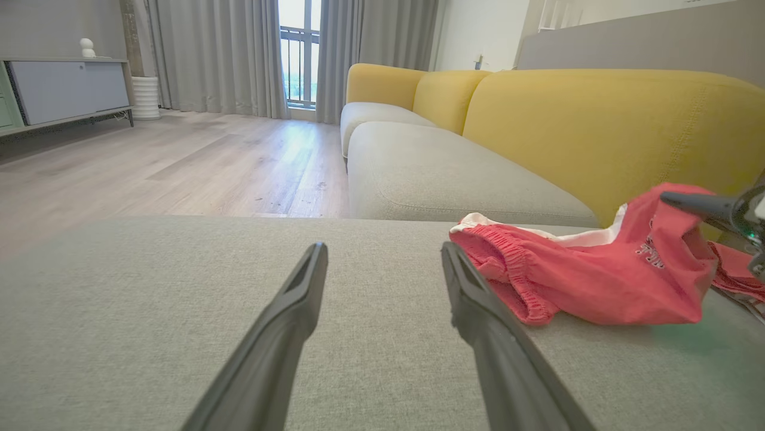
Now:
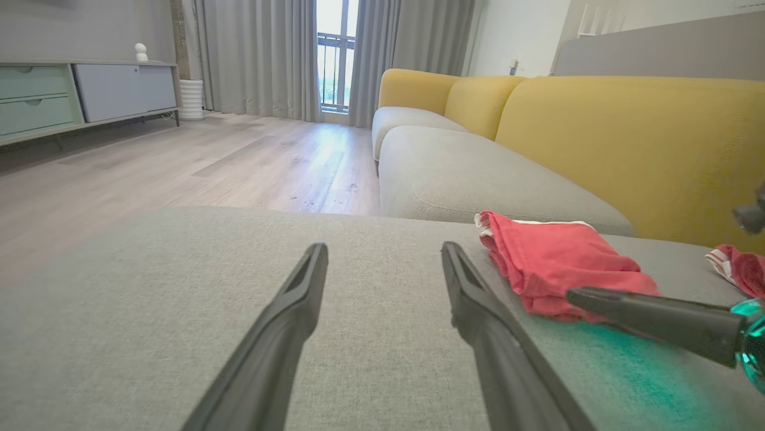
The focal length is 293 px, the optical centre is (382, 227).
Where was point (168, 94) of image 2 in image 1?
[119, 92]
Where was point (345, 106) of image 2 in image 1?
[312, 102]
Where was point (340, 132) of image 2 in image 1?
[308, 129]
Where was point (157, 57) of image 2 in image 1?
[105, 53]
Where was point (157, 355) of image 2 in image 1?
[71, 399]
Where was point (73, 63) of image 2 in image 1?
[7, 61]
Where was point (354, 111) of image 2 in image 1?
[322, 107]
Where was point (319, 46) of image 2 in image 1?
[282, 41]
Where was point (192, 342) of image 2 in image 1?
[113, 381]
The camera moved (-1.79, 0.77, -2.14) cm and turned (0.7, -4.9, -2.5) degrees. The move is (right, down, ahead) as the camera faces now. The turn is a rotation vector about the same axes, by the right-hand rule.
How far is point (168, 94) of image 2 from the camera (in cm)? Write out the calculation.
Same point in image 1: (119, 92)
Lens distortion: too large to triangulate
Estimated depth ≈ 227.2 cm
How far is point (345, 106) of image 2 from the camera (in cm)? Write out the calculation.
Same point in image 1: (312, 102)
Lens distortion: small
Corrected for the turn = (312, 102) rotated by (-0.7, 4.9, 2.5) degrees = (344, 106)
Disparity in x = 344 - 345 = -1 px, too small to triangulate
Estimated depth ≈ 365.6 cm
